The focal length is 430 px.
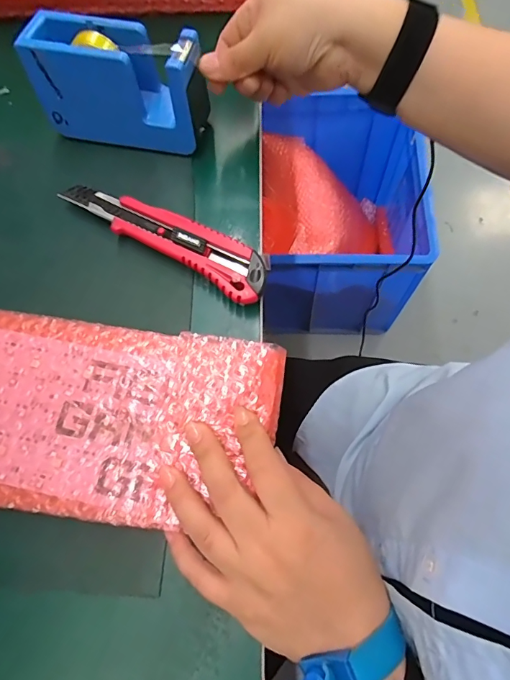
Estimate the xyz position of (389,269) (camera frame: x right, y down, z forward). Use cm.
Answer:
(24.2, -12.7, 76.5)

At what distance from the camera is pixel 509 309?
42.58 inches

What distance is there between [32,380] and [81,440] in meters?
0.054

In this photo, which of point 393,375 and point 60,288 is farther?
point 393,375

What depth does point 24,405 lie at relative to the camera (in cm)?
28.1

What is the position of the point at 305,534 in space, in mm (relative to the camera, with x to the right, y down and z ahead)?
(27, 102, 229)

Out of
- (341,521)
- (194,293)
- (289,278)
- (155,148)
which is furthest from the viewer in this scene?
(289,278)

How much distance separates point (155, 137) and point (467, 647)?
14.89 inches

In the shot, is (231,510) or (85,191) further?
(85,191)

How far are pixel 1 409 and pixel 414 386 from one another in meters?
0.386

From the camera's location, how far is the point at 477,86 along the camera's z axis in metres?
0.282

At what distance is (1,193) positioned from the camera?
36.3 centimetres

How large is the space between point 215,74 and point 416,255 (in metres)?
0.543

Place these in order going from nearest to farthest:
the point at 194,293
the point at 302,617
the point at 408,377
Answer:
the point at 302,617, the point at 194,293, the point at 408,377

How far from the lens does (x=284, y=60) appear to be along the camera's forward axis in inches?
11.53

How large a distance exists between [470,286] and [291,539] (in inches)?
41.75

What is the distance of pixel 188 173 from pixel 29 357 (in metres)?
0.193

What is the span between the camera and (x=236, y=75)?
12.23 inches

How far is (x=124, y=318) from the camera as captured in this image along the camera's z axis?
0.325m

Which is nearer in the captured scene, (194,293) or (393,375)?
(194,293)

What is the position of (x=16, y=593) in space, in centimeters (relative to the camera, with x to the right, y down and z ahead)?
(-14.4, 15.2, 26.6)

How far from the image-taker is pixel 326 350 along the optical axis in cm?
108.9

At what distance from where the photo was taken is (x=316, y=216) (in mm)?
954
